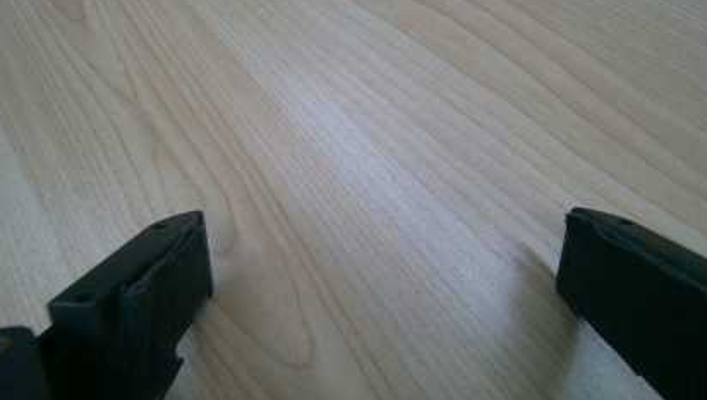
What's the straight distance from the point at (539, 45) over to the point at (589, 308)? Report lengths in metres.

0.10 m

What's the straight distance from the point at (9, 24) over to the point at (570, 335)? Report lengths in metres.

0.22 m

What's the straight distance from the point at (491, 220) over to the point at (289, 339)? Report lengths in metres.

0.06 m

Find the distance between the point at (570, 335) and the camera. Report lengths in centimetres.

9 cm

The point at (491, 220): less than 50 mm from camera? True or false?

false

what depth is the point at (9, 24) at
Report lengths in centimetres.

14 cm

